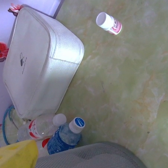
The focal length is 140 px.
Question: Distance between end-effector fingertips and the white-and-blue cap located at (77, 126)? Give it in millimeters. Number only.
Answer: 232

